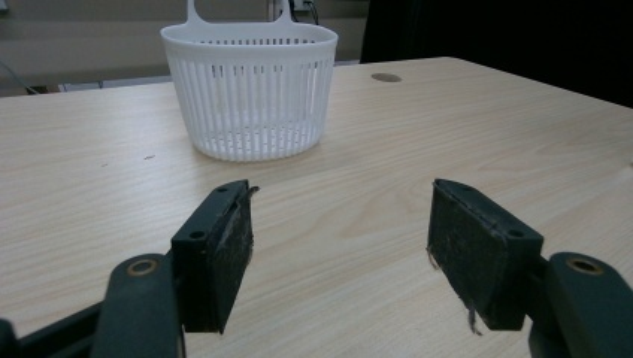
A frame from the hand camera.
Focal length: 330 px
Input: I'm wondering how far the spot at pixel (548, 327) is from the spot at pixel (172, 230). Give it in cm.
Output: 19.2 cm.
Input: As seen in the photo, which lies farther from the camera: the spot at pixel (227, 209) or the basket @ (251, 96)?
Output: The basket @ (251, 96).
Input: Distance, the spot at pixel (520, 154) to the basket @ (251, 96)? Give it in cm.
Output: 27.0 cm.
